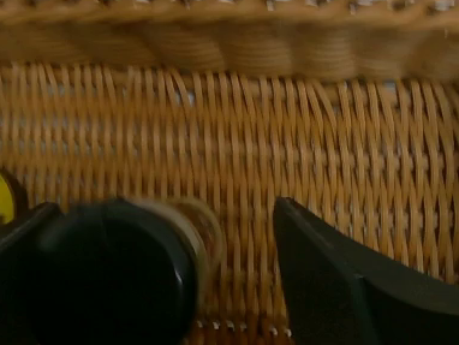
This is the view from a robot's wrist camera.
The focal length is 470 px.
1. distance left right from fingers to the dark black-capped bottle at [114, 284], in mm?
Left: 10 mm
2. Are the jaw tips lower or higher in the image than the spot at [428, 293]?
Higher
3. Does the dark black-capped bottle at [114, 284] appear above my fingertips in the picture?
No
